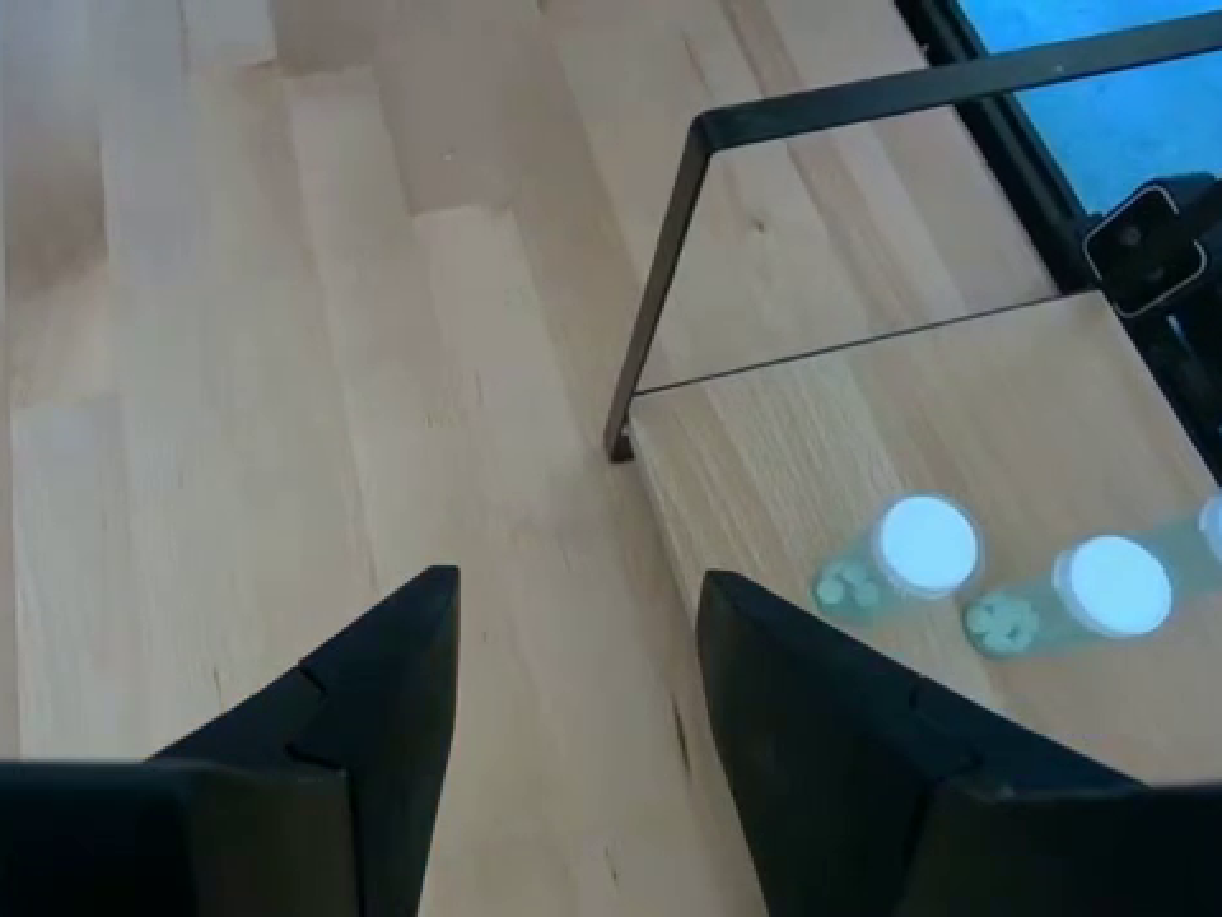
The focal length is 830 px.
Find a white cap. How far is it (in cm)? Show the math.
Location: (1108, 576)
Opposite edges: (1090, 538), (1138, 634)
Size in pixels = √((1138 - 1090)² + (634 - 538)²) = 107 px
Real size ≈ 2.7 cm
Distance from the camera = focal length · real size / size in pixels = 830 · 2.7 / 107 = 20.9 cm
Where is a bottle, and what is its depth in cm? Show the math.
Location: (912, 559)
Opposite edges: (867, 533), (929, 600)
Size in pixels = √((929 - 867)² + (600 - 533)²) = 91 px
Real size ≈ 2.4 cm
Distance from the camera = focal length · real size / size in pixels = 830 · 2.4 / 91 = 21.9 cm
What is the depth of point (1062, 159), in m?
0.399
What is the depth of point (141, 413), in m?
0.353
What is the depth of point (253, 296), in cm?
37.4
